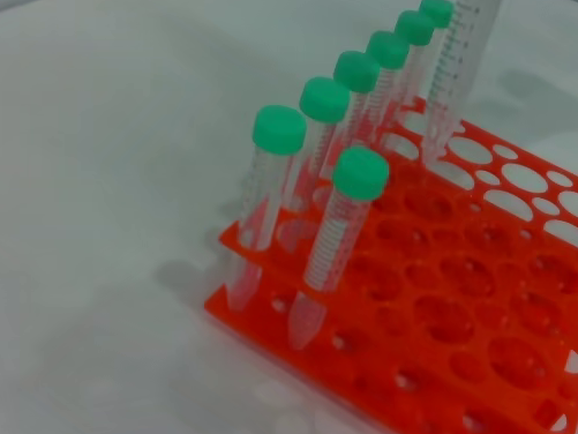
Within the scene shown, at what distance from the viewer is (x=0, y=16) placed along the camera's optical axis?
49.8 cm

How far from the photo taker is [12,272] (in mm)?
332

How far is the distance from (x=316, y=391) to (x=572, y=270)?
0.156 metres

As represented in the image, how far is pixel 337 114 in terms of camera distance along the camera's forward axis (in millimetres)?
298

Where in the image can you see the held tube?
[466,46]

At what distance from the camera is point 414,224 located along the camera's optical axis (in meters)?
0.354

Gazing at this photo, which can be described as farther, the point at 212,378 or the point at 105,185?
the point at 105,185

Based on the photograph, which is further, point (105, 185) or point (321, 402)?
point (105, 185)

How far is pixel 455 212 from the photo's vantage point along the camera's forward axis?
0.380 metres

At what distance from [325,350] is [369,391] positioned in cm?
2.8

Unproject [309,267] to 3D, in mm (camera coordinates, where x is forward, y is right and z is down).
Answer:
(299, 9, 22)

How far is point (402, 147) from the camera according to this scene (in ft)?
1.435

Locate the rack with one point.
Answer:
(472, 405)

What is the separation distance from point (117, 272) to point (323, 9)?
392mm

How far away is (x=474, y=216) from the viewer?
0.385 meters

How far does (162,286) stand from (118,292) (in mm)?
21

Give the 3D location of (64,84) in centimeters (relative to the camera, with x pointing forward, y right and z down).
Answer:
(45.4, -14.3, -8.4)

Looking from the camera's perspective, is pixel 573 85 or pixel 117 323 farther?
pixel 573 85

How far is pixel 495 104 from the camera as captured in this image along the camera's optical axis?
1.953ft
